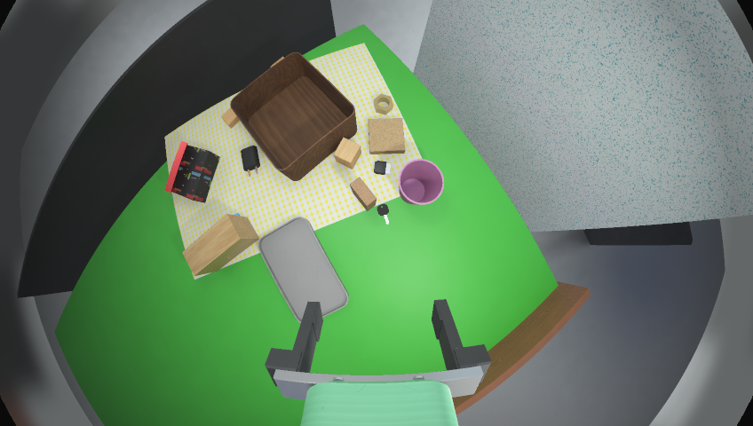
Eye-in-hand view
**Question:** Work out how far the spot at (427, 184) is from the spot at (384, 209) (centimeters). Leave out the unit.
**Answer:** 9.8

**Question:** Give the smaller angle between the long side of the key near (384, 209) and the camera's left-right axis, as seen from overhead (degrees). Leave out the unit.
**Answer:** 71

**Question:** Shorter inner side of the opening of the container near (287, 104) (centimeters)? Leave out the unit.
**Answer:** 17.6

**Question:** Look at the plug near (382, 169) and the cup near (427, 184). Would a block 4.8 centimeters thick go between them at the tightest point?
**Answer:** no

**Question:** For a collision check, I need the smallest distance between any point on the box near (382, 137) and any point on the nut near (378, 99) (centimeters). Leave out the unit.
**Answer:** 1.8

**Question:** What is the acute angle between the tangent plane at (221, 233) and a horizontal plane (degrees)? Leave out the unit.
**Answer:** 0

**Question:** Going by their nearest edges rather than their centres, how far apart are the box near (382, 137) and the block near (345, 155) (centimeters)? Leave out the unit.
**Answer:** 1.7

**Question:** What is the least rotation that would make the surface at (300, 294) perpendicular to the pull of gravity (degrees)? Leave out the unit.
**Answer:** 0

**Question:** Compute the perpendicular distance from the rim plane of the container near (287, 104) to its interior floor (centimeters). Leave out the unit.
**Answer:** 9.1

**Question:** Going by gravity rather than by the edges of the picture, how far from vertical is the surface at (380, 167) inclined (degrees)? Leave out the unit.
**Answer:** 89

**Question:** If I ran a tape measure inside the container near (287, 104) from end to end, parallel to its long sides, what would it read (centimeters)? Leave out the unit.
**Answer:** 20.5

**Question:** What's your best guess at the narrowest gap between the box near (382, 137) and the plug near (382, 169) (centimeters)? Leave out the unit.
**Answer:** 1.5

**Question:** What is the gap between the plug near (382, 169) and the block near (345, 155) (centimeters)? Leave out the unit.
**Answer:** 3.4

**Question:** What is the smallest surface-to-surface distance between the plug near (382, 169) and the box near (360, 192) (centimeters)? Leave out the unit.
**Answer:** 3.9

